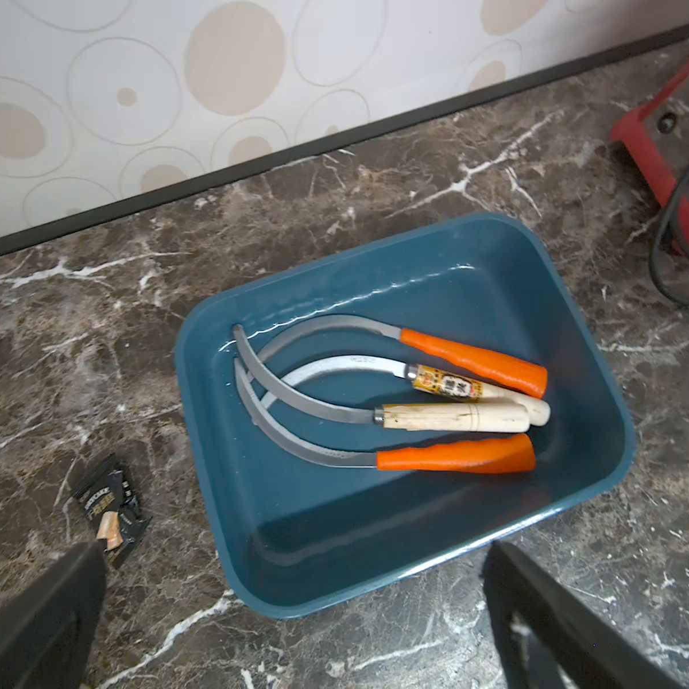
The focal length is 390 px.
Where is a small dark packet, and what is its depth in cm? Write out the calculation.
Position in the image: (103, 494)
Opposite edges: (91, 470), (135, 546)
Span in pixels = √((135 − 91)² + (546 − 470)²) = 88 px
True span ≈ 7.6 cm
Depth = focal length × true span ÷ span in pixels = 390 × 7.6 ÷ 88 = 33.7 cm
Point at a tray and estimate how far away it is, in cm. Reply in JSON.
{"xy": [321, 534], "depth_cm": 35.1}
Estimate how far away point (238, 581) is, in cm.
28.2
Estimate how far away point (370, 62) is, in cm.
43.8
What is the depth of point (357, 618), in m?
0.341
